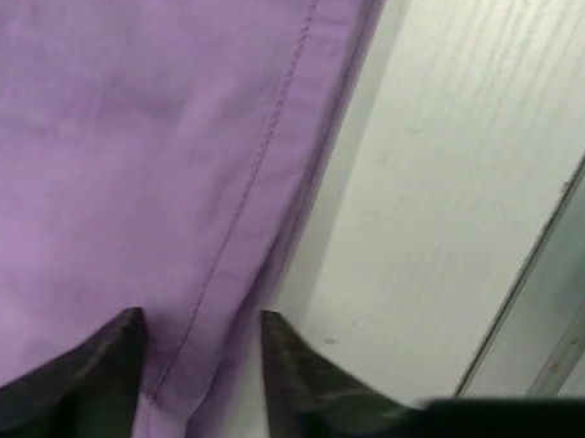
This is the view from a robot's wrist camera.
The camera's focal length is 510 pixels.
What is the depth gap between the gripper fingertips and the stitched hem @ column 243, row 211, along the approach direction only? Round it.
Answer: about 0.03 m
left or right of the gripper, the stitched hem @ column 243, row 211?
Answer: right
